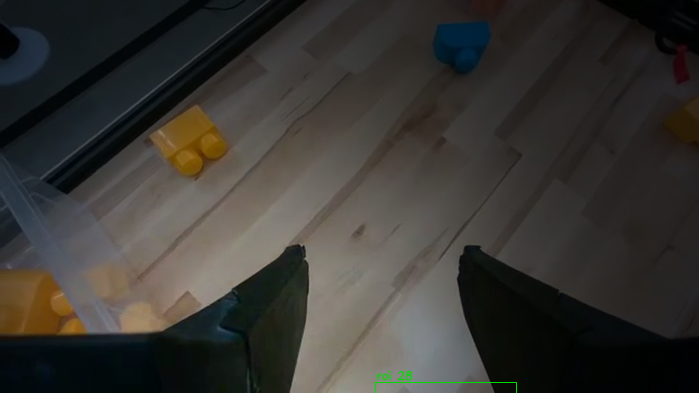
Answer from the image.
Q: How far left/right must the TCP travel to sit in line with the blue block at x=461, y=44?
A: Right: 122 millimeters.
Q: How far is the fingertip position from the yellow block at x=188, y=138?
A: 346 millimeters.
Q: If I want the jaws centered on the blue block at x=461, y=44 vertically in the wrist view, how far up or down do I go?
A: Up: 88 millimeters.
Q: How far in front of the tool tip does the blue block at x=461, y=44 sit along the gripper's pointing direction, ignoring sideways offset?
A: 374 millimeters.
